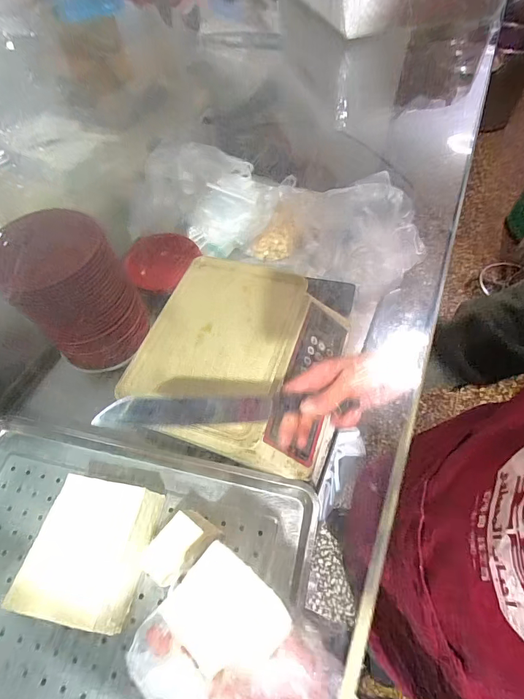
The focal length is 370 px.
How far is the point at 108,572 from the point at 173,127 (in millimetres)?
1344

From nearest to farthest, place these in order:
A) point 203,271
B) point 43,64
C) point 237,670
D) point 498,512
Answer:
point 498,512, point 237,670, point 203,271, point 43,64

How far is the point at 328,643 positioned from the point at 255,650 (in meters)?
0.078

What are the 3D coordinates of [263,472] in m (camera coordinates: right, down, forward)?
(0.003, 0.190, 0.565)

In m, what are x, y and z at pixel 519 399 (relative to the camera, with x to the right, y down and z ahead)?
(0.228, 0.044, 0.324)

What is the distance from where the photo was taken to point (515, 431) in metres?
0.304

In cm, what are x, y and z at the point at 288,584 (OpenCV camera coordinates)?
(3.6, 31.9, 49.4)

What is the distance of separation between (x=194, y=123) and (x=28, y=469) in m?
1.222

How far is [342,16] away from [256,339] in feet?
1.500

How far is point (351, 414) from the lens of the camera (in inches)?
17.06

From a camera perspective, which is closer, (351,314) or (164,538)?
(164,538)

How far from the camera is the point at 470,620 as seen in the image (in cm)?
29.4

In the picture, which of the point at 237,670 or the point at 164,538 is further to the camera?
the point at 164,538

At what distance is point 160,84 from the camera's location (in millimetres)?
1107

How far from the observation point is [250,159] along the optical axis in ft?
4.069

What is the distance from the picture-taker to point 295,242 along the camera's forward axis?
2.802 feet

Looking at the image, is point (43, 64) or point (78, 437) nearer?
point (78, 437)

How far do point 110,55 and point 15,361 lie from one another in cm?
82.2

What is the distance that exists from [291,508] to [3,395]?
1.927ft

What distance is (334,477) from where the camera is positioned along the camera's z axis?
754 mm

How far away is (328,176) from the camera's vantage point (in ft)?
3.653

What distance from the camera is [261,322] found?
24.45 inches

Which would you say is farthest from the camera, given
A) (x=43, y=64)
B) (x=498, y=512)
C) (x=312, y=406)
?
(x=43, y=64)
